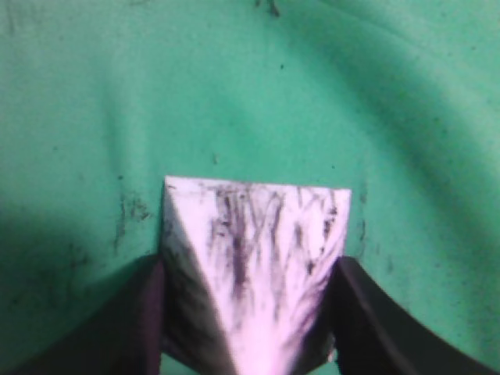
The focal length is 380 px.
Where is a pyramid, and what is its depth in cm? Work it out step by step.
Pixel: (251, 250)
Edge pixels: (166, 273), (327, 285)
Size in pixels = sqrt((327 - 166)**2 + (285 - 273)**2) = 161 px
True size ~ 4.6 cm
Distance from the camera = focal length * true size / size in pixels = 380 * 4.6 / 161 = 10.9 cm
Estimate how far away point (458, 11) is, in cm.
11.6
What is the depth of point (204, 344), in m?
0.101
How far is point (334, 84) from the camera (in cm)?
11.8
